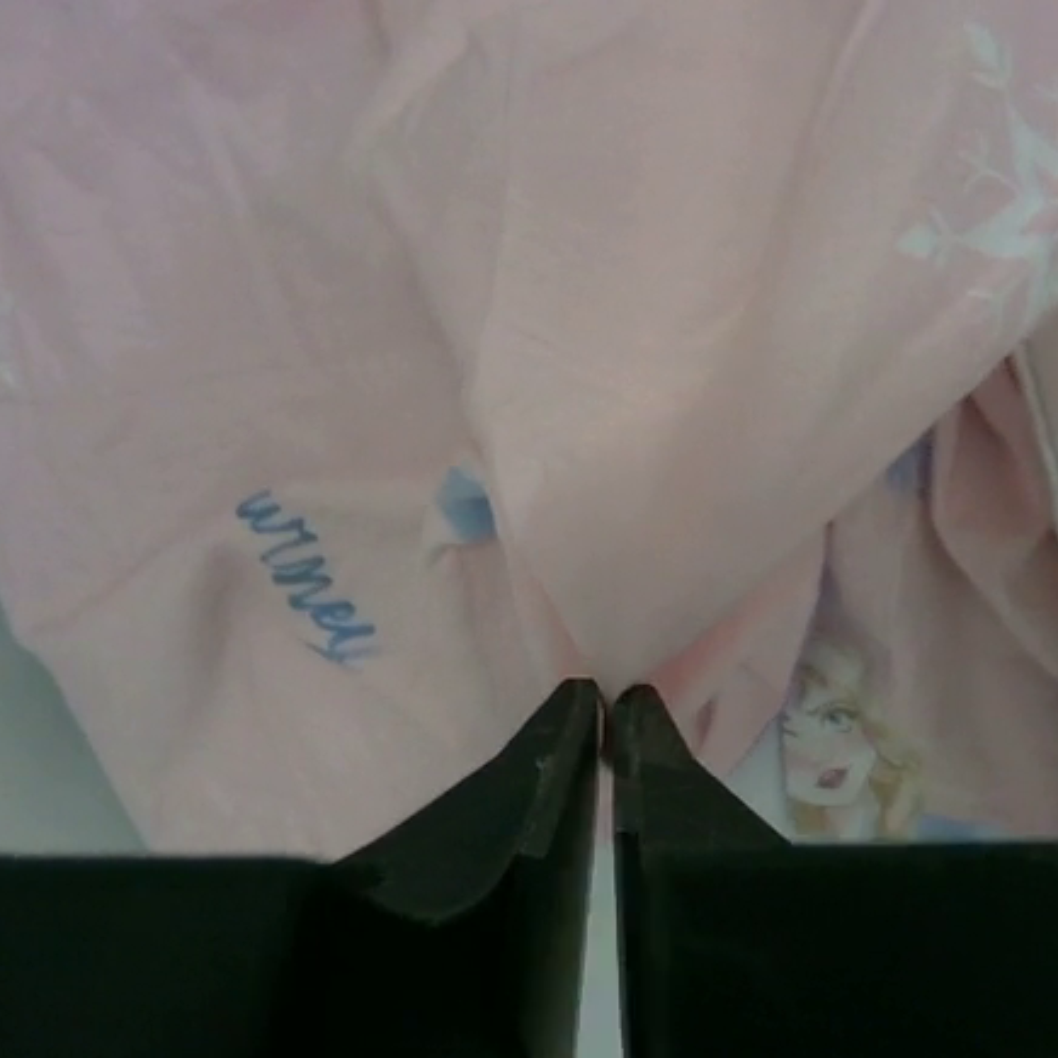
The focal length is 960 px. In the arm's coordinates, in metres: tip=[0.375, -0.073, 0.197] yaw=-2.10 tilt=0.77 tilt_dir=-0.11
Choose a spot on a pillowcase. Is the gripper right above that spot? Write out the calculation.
Pillowcase: at (588, 365)
Where the gripper would land: (624, 652)
Offset right in the picture ≈ -0.009 m
Offset up in the picture ≈ 0.048 m
Picture right, in the arm's axes = (cos(yaw), sin(yaw)) = (cos(-2.10), sin(-2.10)) = (-0.505, -0.863)
Picture up, in the arm's axes = (-sin(yaw), cos(yaw)) = (0.863, -0.505)
Move = offset right × picture right + offset up × picture up = -0.009 × (-0.505, -0.863) + 0.048 × (0.863, -0.505) = (0.046, -0.016) m
New position = tip + move = (0.375, -0.073) + (0.046, -0.016) = (0.421, -0.089) m
Length of the move = √(0.046² + (-0.016)²) = 0.049 m
Lined up (within 0.02 m)? 0.049 ≥ 0.02, so no
